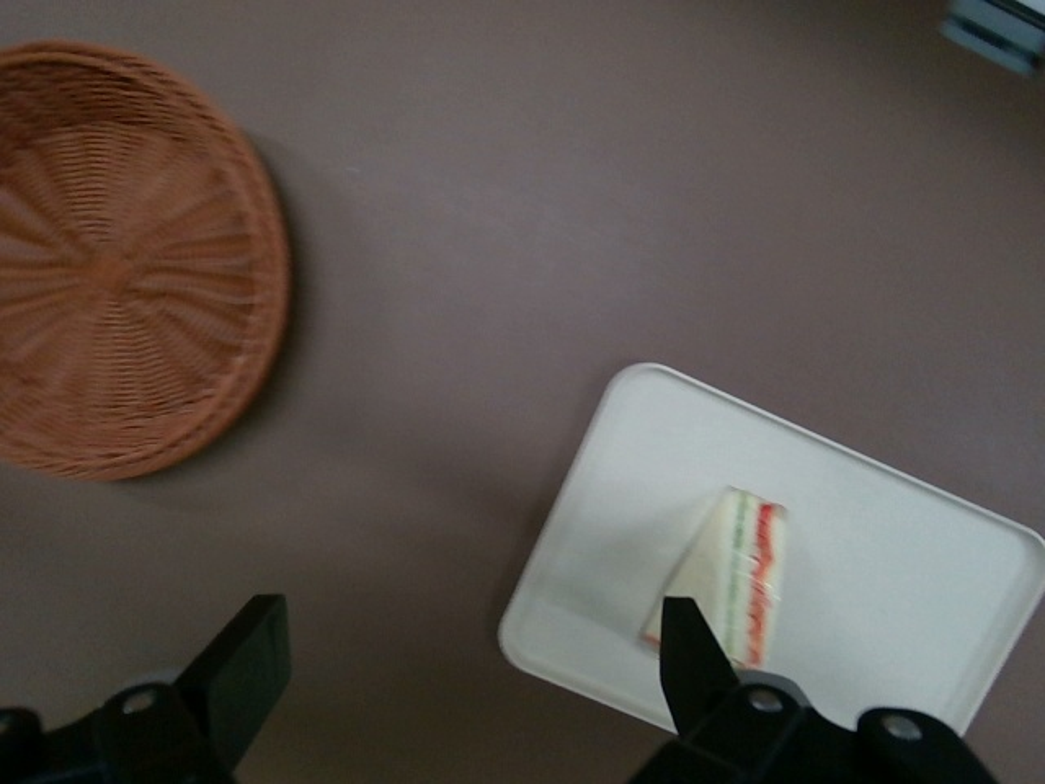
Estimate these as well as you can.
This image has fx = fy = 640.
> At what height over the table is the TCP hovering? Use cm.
32.9
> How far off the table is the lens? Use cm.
48.6
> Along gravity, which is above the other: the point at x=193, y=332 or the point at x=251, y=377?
point at x=251, y=377
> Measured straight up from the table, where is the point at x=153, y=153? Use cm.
1.6
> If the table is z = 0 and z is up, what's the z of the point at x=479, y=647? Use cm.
0.0
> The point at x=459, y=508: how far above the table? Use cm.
0.0
